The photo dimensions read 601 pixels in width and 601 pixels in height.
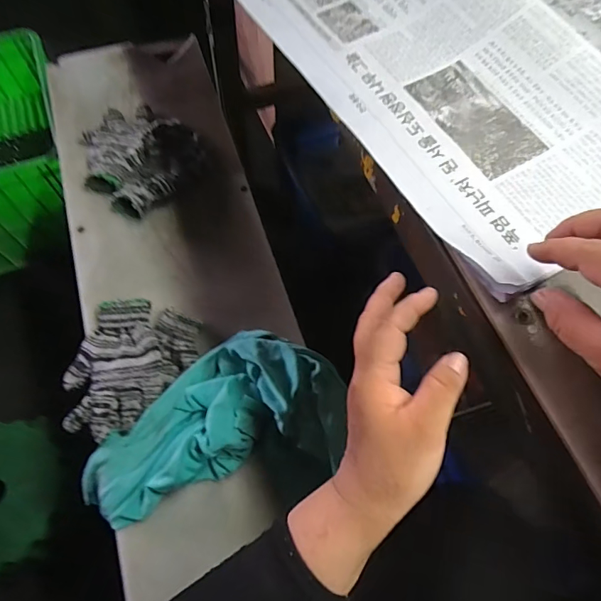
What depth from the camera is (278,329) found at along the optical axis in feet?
2.185

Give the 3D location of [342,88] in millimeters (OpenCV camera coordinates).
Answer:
(35, -179, 375)

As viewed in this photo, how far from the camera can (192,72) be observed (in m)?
0.879

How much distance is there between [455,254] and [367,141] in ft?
0.379

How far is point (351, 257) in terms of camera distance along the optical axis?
2.922ft

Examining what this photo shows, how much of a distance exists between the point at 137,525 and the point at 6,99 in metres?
1.090

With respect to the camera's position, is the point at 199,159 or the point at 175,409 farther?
the point at 199,159

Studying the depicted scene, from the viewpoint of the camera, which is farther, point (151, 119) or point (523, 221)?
point (151, 119)

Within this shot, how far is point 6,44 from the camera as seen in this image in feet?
3.307

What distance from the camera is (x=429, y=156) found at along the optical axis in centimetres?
34.8

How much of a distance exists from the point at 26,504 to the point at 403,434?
3.104 feet

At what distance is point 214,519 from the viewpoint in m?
0.569

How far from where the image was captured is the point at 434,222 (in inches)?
12.70

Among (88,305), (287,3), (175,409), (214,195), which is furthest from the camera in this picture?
(214,195)

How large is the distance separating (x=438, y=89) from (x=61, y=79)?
2.563 feet

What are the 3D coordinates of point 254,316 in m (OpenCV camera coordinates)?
(-0.070, 0.024, 0.679)

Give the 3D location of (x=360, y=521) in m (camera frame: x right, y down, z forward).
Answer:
(0.035, 0.131, 0.263)

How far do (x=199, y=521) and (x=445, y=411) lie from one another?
16.86 inches

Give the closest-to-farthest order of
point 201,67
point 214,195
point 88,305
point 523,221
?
point 523,221 < point 88,305 < point 214,195 < point 201,67

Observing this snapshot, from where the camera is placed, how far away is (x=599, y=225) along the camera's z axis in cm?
23.9

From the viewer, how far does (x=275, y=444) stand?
570mm

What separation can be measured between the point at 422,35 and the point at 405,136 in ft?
0.390

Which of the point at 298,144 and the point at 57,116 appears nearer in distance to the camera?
the point at 57,116
